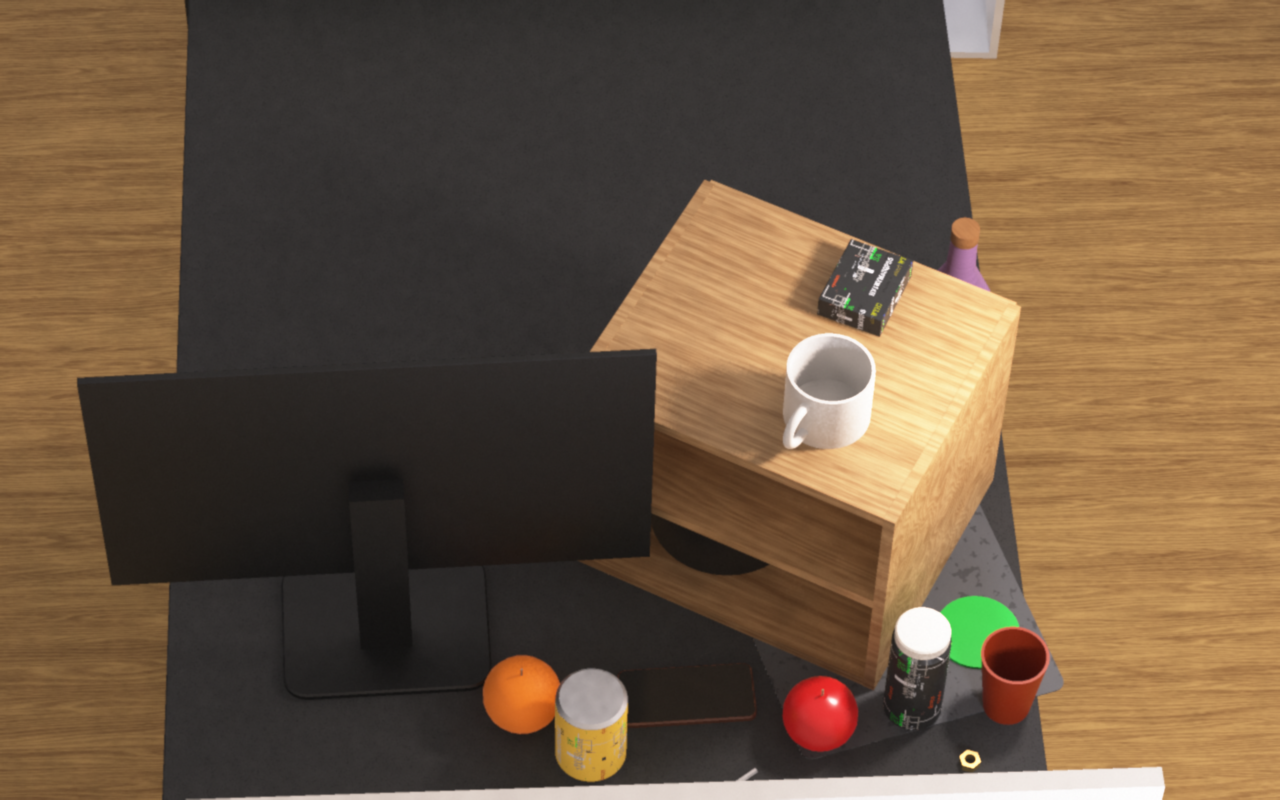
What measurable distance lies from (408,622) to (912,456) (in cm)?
57.3

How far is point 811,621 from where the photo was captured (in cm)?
392.0

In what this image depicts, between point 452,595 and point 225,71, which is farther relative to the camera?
point 225,71

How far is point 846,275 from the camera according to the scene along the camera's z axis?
12.444 ft

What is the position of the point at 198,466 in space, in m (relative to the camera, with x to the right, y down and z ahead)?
(-0.440, 0.066, 3.654)

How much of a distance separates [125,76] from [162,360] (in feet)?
1.809

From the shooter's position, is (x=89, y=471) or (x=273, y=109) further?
(x=89, y=471)

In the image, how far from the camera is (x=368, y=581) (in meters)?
3.792

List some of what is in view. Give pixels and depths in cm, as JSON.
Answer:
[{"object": "nut", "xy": [969, 756], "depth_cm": 383.2}, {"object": "mug", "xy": [827, 392], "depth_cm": 373.1}]

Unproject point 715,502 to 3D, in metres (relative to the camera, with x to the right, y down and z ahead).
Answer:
(0.079, 0.107, 3.831)

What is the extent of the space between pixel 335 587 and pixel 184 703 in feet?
0.684

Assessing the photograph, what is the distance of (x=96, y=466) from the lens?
364.1 centimetres

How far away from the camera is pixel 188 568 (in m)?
3.795

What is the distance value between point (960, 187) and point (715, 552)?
2.101ft

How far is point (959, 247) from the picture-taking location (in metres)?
3.883

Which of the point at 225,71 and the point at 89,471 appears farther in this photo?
the point at 89,471

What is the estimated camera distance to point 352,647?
3894 mm

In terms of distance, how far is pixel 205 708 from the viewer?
3857 mm
